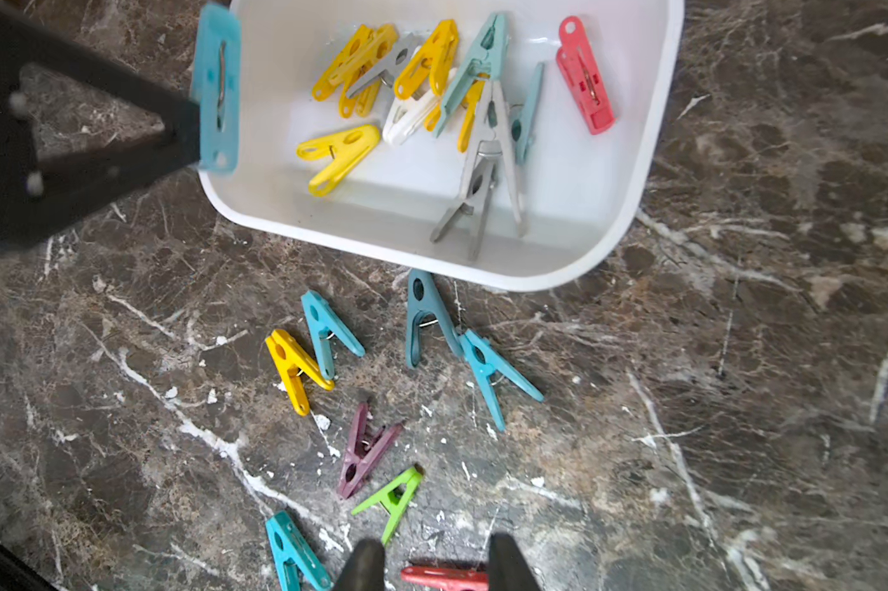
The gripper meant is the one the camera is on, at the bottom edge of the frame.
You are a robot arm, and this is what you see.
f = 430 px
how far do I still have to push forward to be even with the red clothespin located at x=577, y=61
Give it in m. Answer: approx. 0.199 m
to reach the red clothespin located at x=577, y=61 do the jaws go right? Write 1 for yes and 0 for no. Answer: 1
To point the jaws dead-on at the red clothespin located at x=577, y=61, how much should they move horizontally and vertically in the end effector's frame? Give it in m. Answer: right 0.075 m; up 0.100 m
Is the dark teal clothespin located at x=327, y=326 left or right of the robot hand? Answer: left
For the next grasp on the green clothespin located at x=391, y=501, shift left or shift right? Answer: left
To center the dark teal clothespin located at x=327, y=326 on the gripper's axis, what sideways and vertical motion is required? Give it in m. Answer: left 0.070 m; down 0.041 m
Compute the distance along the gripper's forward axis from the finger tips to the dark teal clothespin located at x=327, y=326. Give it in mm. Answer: approx. 183 mm
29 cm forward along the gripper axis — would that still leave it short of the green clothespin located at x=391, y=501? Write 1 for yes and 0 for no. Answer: 0
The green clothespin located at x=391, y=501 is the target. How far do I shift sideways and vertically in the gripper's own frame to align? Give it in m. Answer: left 0.027 m; down 0.120 m
